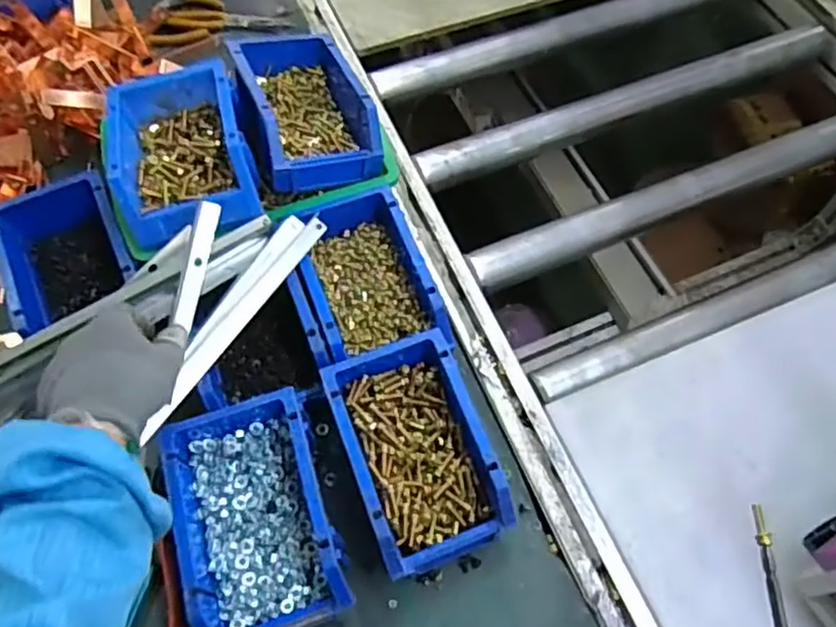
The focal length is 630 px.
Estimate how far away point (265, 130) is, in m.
0.558
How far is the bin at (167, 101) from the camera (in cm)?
55.1
